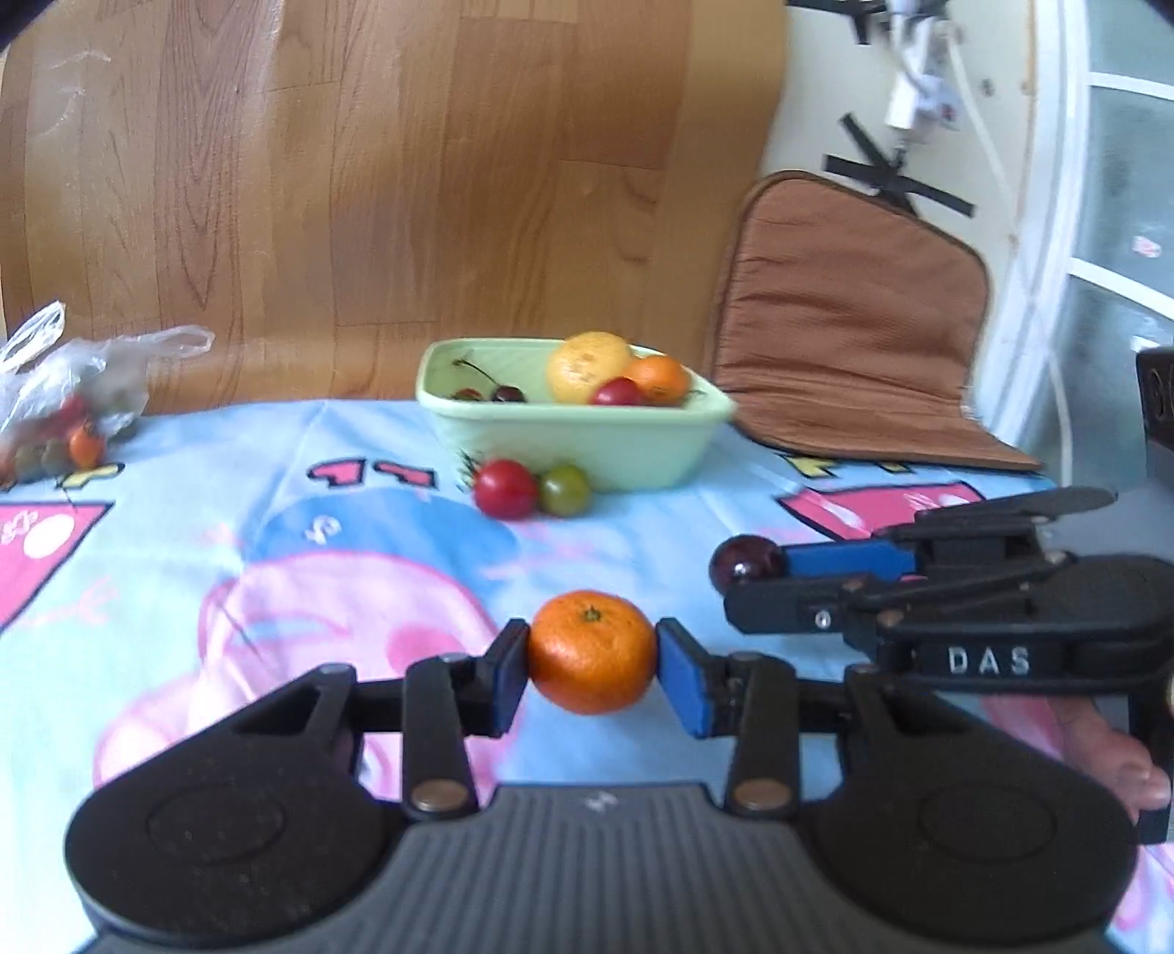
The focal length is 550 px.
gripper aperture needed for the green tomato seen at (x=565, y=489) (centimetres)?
Approx. 2.5 centimetres.

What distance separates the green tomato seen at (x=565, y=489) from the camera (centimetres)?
Approx. 26.5 centimetres.

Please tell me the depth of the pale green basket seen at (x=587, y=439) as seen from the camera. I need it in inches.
Approx. 10.6 inches.

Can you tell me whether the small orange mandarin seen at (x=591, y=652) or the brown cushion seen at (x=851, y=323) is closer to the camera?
The small orange mandarin.

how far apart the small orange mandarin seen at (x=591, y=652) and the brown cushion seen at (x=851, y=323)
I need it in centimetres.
Approx. 48.5 centimetres.

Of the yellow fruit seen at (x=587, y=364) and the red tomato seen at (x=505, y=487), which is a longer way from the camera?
The yellow fruit.

